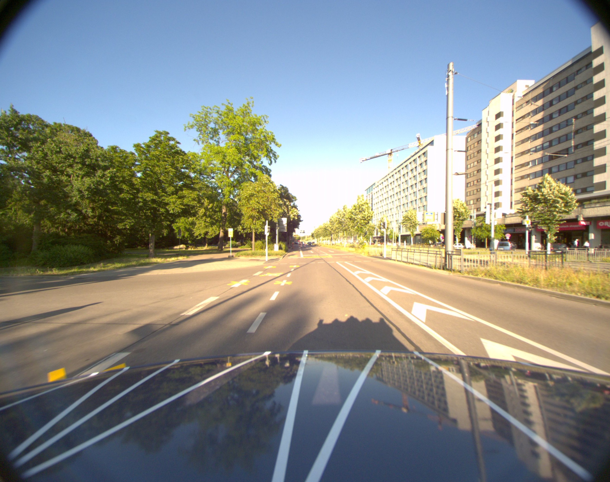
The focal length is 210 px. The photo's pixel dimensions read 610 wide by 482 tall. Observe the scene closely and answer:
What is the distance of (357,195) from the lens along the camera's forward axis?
27.9m

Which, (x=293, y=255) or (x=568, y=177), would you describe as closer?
(x=293, y=255)

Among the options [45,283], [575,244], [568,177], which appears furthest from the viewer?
[568,177]

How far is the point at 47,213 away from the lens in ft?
43.7

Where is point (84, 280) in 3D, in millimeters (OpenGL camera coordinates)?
(-10940, -1811, -10565)

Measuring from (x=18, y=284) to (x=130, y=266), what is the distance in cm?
575

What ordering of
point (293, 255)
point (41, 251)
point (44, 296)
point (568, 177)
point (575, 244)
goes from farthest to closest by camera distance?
point (568, 177), point (575, 244), point (293, 255), point (41, 251), point (44, 296)

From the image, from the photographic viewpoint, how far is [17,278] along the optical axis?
34.3ft

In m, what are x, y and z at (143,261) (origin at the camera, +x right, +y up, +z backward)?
(-13.51, -1.46, -17.79)

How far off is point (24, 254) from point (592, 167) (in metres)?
74.7

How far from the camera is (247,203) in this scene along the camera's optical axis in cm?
2345

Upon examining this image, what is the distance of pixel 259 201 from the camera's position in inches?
903

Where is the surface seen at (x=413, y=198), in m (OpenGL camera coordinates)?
(37.44, 15.73, -74.98)

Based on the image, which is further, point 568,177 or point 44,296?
point 568,177

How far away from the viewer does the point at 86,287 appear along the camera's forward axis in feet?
28.0

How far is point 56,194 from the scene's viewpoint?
13.7m

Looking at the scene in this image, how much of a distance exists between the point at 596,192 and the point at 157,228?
59041 mm

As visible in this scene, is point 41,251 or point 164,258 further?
point 164,258

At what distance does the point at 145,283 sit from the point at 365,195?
79.5 feet

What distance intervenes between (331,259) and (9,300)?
1708 centimetres

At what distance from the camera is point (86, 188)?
44.6ft

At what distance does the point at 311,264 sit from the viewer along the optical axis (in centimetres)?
1576

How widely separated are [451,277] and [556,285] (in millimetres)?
3111
